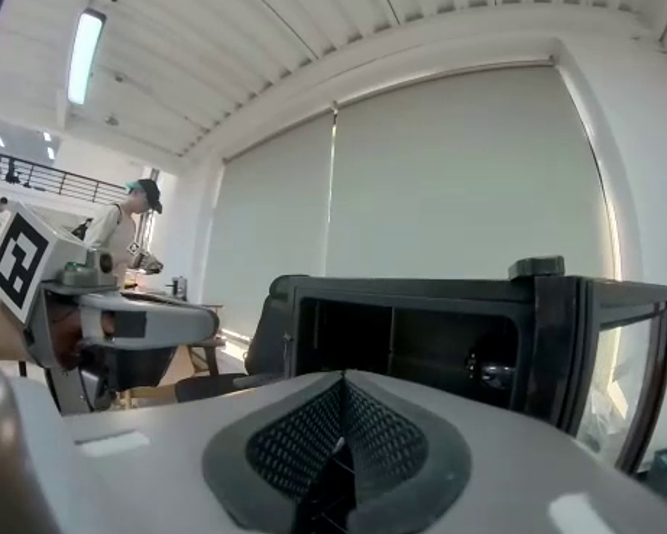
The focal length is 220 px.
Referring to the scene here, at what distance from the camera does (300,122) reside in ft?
5.938

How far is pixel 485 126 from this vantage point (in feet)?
3.257

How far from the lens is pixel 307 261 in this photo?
62.65 inches

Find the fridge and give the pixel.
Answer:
(466, 337)

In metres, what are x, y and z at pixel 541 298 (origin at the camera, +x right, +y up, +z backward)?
(0.154, -0.024, -0.123)

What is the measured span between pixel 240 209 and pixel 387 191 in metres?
1.521

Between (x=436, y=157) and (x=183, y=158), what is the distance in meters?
3.485

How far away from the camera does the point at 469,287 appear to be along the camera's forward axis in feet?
0.645

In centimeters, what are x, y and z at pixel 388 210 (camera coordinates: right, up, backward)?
(33.7, 35.0, -130.1)

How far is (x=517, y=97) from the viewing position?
874mm

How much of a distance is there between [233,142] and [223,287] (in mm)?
1603

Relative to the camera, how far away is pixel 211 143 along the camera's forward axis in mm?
2319

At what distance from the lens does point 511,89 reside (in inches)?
34.96

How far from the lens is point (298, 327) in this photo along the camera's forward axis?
14.82 inches

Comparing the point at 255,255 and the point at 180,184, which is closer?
the point at 255,255

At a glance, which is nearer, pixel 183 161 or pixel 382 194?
pixel 382 194

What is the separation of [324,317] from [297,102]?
1957mm

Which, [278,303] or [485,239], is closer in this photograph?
[485,239]
